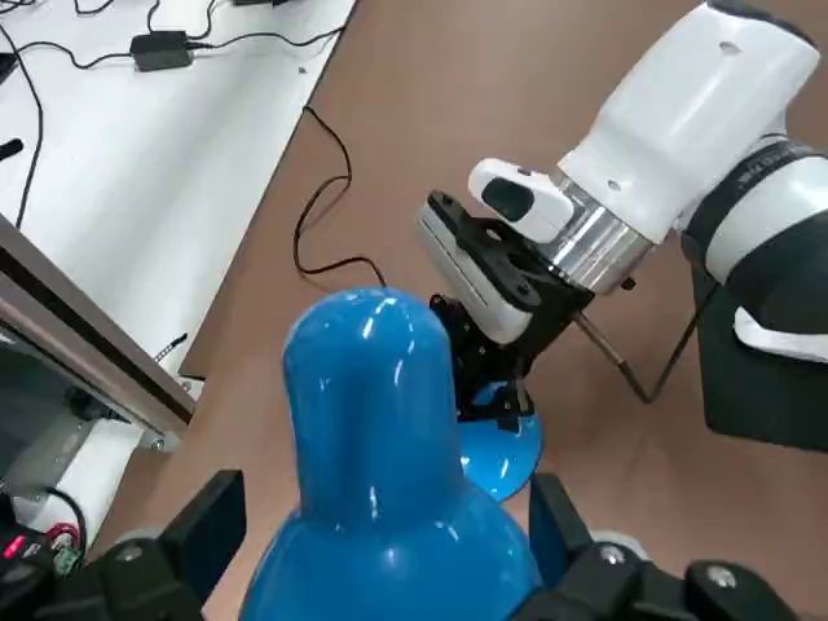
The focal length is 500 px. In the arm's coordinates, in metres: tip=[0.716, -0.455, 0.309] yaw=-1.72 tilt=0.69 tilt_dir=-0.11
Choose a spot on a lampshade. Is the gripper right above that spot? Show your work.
Lampshade: at (381, 426)
Spot straight below the gripper: (390, 480)
Error right in the picture ~ 0.000 m
Error up in the picture ~ 0.006 m
Picture right, in the arm's axes = (cos(yaw), sin(yaw)) = (cos(-1.72), sin(-1.72)) = (-0.149, -0.989)
Picture up, in the arm's axes = (-sin(yaw), cos(yaw)) = (0.989, -0.149)
Move = error right * picture right + error up * picture up = 0.000 * (-0.149, -0.989) + 0.006 * (0.989, -0.149) = (0.006, -0.001) m
Target = tip + move = (0.716, -0.455) + (0.006, -0.001) = (0.722, -0.456) m
Distance to move = sqrt(0.006**2 + (-0.001)**2) = 0.006 m
Lined up (within 0.02 m)? 0.006 < 0.02, so yes
